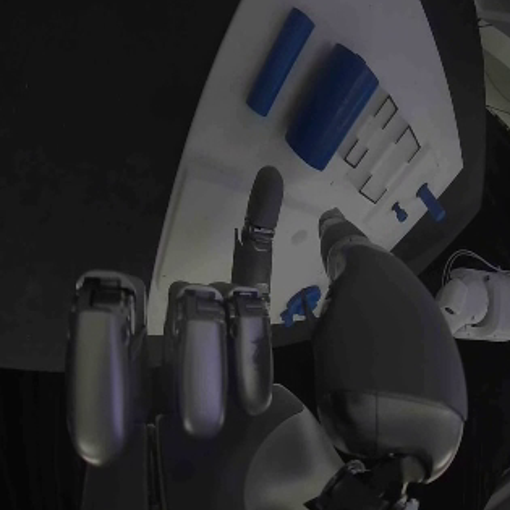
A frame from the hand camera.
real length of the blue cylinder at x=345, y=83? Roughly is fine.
My estimate is 6 cm.
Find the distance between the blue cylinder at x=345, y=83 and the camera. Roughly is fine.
The depth is 10 cm.
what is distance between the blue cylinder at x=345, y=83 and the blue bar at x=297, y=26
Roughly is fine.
I'd say 4 cm.
